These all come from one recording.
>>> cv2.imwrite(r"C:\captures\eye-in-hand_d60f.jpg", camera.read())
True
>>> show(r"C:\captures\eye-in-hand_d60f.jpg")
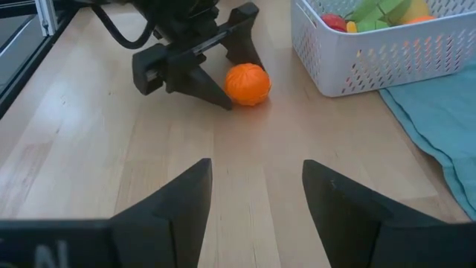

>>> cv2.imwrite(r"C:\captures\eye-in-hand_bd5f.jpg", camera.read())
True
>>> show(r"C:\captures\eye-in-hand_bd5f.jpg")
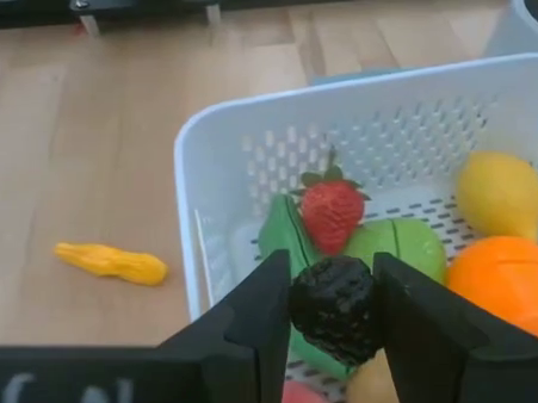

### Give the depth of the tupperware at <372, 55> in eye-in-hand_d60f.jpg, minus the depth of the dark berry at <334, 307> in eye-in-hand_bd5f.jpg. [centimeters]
14.0

